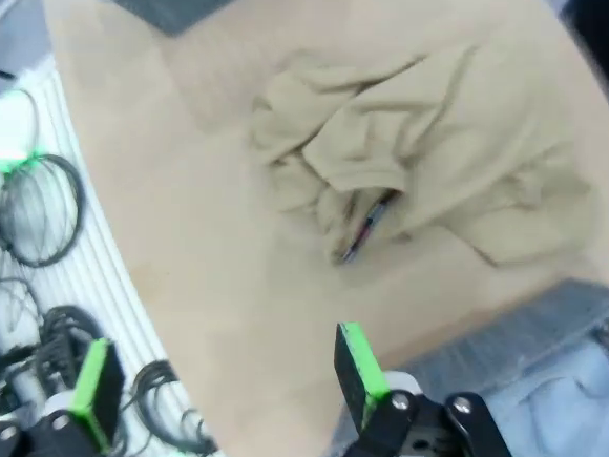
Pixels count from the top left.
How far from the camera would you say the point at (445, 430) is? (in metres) 0.086
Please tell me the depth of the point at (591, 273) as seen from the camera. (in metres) 0.282
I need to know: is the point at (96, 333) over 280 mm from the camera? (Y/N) Y
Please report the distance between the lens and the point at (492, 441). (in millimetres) 76
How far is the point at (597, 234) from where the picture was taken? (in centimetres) 28.0
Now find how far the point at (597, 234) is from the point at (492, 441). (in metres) 0.308
